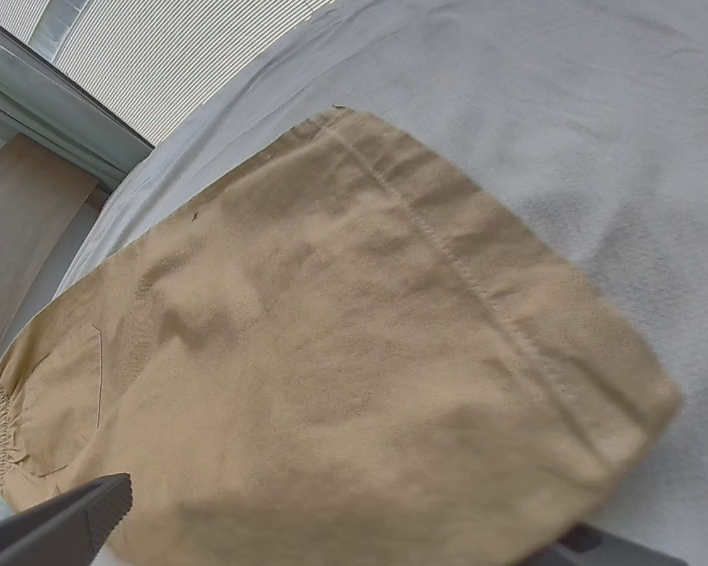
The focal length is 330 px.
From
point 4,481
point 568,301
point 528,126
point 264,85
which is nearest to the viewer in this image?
point 568,301

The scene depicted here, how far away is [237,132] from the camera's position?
0.385 m

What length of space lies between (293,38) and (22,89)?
0.955 metres

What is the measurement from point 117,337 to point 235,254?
0.126 meters

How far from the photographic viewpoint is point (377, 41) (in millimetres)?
299

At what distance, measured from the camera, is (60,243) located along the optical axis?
2.711 feet

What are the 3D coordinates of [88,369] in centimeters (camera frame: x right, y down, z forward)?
(-21.3, 6.9, 20.3)

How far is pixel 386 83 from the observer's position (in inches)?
9.01

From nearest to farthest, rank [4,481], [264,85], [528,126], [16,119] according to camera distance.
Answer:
[528,126] → [4,481] → [264,85] → [16,119]

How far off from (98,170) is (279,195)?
4.182 feet

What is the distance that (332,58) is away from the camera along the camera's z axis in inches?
13.58

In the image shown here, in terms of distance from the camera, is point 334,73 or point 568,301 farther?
point 334,73

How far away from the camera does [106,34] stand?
72.4 centimetres

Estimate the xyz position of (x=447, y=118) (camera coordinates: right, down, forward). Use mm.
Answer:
(52, -86, 167)

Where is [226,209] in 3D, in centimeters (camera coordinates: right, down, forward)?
(-8.2, -5.0, 20.1)

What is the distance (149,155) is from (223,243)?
1.109 metres

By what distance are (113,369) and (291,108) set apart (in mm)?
293

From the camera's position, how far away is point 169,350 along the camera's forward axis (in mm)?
150

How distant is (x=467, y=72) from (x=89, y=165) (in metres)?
1.339

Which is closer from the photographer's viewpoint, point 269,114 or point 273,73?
point 269,114

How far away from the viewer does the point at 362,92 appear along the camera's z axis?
0.243 meters

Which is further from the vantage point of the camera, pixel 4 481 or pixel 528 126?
pixel 4 481

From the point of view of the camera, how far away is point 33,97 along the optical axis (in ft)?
2.240
